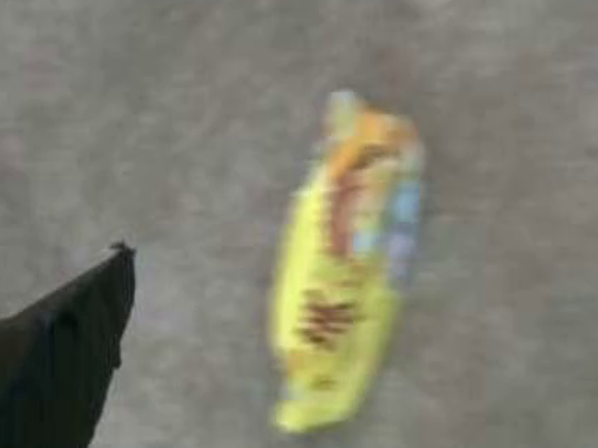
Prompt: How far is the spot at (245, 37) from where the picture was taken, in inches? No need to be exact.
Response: 15 in.

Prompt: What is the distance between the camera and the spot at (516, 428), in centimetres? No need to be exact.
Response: 27 cm.

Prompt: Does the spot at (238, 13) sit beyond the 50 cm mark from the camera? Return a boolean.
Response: False

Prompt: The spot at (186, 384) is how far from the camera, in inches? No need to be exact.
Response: 14 in.

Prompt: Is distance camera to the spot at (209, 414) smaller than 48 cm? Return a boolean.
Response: True

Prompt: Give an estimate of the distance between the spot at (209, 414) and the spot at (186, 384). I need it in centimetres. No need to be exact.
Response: 2 cm.

